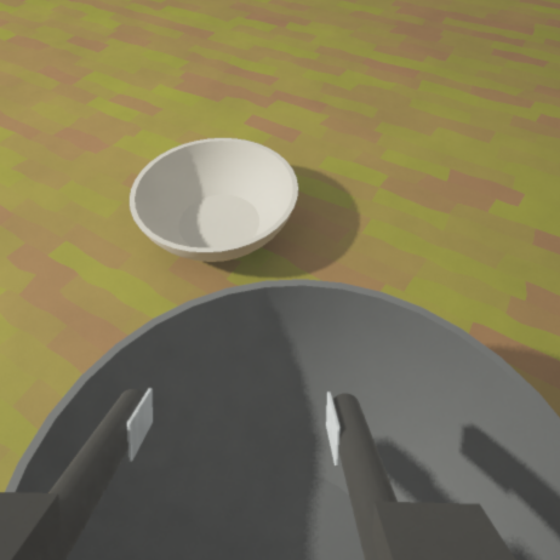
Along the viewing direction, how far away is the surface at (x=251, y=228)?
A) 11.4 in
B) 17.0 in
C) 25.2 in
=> A) 11.4 in
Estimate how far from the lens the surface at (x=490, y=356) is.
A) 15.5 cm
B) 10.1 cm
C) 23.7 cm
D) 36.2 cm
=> A) 15.5 cm
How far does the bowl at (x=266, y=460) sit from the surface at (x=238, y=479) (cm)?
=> 1.4 cm
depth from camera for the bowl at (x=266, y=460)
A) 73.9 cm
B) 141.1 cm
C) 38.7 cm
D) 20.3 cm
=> D) 20.3 cm
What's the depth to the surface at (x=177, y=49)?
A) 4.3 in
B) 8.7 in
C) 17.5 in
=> C) 17.5 in
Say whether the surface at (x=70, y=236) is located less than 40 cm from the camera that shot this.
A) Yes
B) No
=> A) Yes
